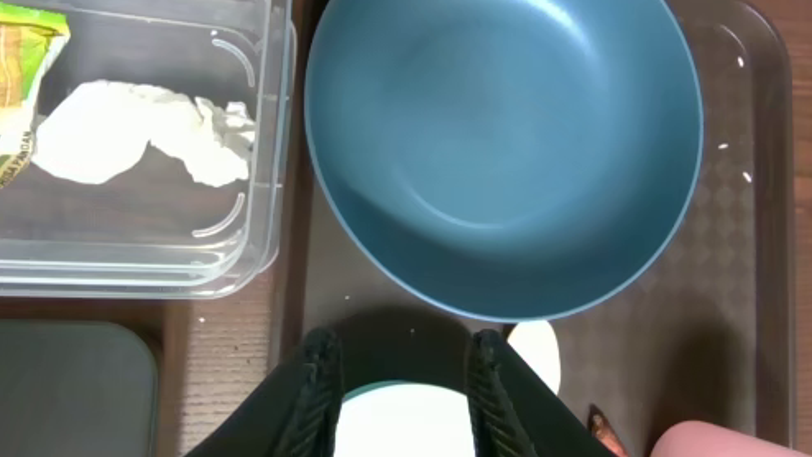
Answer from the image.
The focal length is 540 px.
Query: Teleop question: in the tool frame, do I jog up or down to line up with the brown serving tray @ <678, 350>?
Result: Shift down.
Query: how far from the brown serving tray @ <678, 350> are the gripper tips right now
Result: 28.4 centimeters away.
